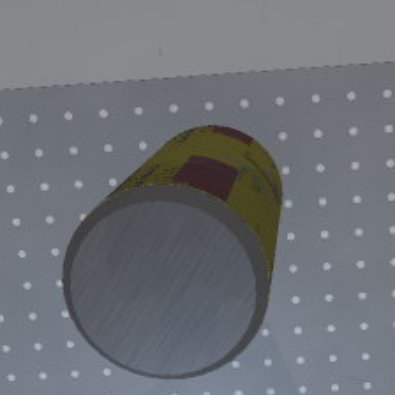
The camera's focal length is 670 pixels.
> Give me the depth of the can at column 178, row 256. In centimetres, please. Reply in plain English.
Close to 20.9 centimetres.
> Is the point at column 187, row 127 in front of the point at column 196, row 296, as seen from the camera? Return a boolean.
False
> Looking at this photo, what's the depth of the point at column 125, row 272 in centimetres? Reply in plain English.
The depth is 21.3 centimetres.
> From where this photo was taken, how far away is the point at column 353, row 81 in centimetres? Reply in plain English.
I'd estimate 30.4 centimetres.
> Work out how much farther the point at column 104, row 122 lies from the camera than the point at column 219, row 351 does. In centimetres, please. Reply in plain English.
Around 11.3 centimetres, I think.
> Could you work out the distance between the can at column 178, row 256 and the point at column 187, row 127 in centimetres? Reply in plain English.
Somewhere around 12.5 centimetres.
